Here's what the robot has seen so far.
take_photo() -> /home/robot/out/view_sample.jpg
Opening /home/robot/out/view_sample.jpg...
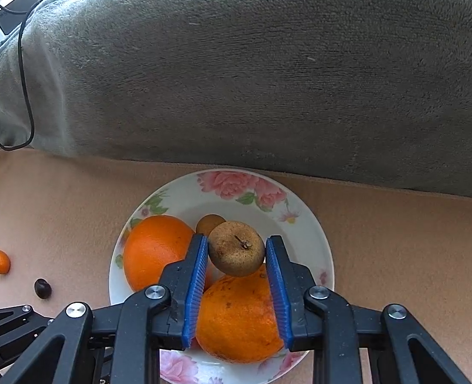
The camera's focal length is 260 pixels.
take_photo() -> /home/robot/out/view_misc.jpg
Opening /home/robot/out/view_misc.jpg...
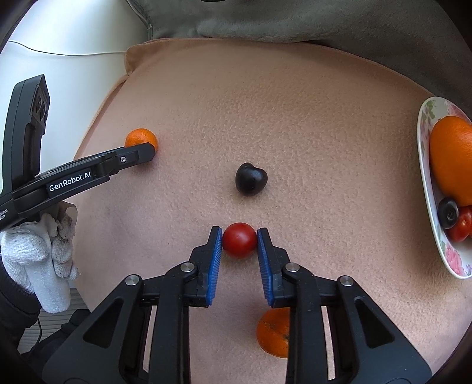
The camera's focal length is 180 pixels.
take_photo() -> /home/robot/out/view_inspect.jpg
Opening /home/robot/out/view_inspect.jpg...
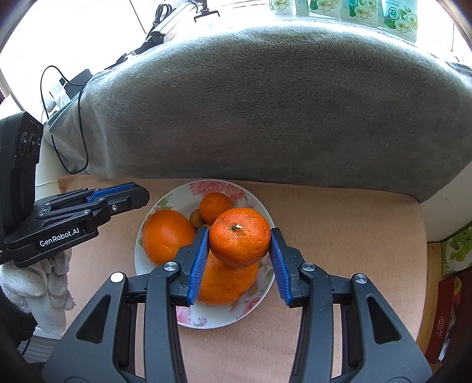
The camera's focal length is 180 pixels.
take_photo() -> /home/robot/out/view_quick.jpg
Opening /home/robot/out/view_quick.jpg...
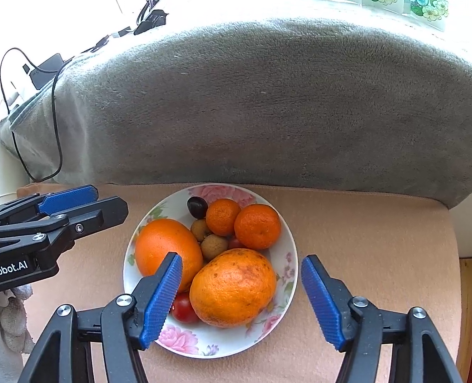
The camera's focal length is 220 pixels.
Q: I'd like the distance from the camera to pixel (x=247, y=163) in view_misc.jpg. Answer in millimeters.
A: About 135 mm
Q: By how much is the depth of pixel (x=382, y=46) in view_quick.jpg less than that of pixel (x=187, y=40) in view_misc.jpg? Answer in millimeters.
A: 132 mm
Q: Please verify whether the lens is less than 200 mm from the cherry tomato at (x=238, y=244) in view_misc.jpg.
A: Yes
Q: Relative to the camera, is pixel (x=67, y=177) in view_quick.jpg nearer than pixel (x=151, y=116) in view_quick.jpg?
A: No
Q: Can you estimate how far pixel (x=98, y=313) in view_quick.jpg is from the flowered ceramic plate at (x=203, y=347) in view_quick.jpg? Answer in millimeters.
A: About 133 mm
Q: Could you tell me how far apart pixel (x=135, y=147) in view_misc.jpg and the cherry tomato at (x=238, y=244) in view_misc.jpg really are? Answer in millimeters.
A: About 126 mm
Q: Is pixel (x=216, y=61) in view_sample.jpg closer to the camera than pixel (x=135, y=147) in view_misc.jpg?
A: Yes
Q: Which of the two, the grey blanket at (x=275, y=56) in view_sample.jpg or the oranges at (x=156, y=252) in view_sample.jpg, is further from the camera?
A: The oranges
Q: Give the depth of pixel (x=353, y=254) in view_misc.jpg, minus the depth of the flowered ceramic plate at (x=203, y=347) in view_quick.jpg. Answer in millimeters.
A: -52 mm
